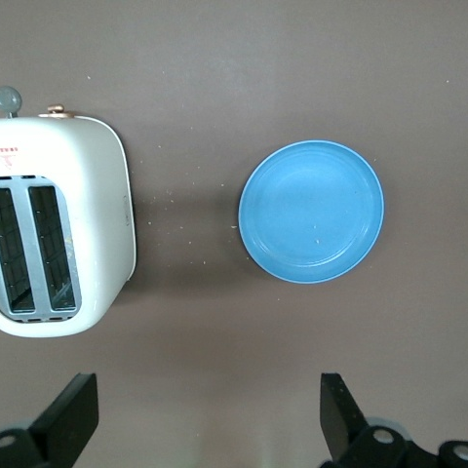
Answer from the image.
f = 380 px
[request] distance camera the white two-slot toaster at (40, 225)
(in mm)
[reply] 372
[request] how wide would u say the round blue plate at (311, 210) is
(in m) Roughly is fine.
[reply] 0.20
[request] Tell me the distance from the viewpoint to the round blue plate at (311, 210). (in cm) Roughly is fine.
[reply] 53
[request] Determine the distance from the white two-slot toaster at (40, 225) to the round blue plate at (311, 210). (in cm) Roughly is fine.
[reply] 34
